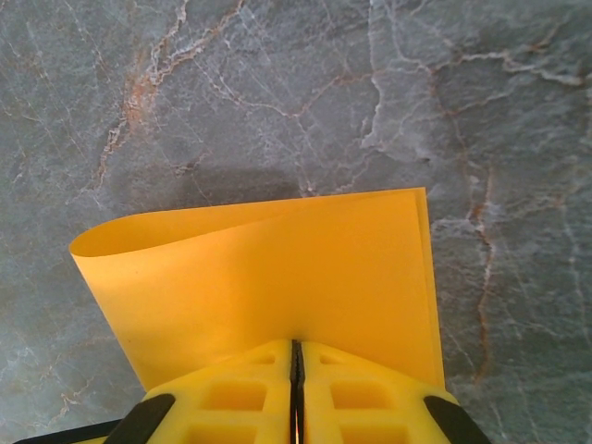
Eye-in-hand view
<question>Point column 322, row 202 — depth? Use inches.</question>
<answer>3.0 inches from the camera.</answer>
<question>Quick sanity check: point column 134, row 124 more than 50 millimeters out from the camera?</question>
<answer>yes</answer>
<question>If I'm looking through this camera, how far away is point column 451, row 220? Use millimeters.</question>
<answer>Around 66 millimeters.</answer>
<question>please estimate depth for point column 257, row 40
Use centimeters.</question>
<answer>The depth is 7.4 centimeters.</answer>
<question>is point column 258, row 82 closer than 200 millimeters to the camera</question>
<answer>yes</answer>
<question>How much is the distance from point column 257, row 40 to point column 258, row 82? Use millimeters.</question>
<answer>It's about 8 millimeters.</answer>
